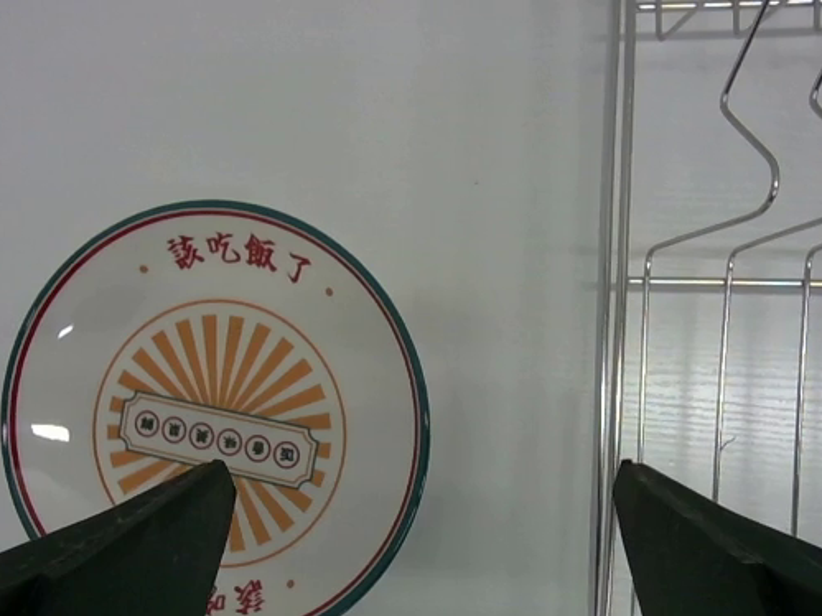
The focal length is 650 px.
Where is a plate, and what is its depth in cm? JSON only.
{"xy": [210, 330], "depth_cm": 29.7}
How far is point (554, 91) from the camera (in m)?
0.28
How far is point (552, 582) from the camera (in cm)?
28.5
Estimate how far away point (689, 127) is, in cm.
27.2
